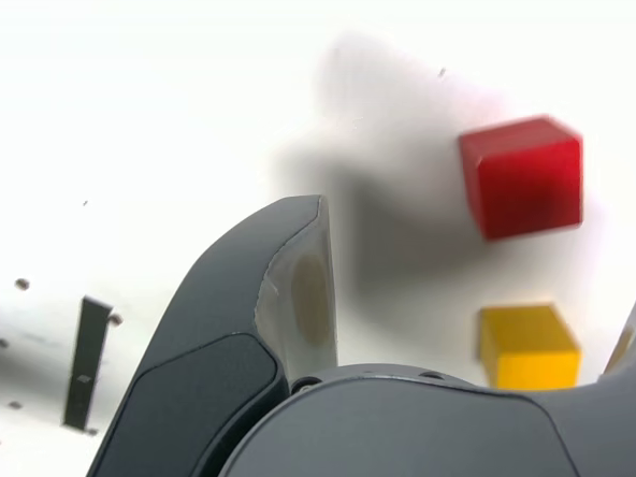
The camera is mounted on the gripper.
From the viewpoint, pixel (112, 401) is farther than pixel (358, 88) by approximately 131 millimeters.
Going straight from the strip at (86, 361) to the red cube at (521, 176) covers 312 millimeters.
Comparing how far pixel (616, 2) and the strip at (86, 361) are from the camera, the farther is the strip at (86, 361).
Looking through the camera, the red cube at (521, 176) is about 172 millimeters away.
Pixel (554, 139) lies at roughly 168 millimeters from the camera.
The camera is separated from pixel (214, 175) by 226 millimeters.
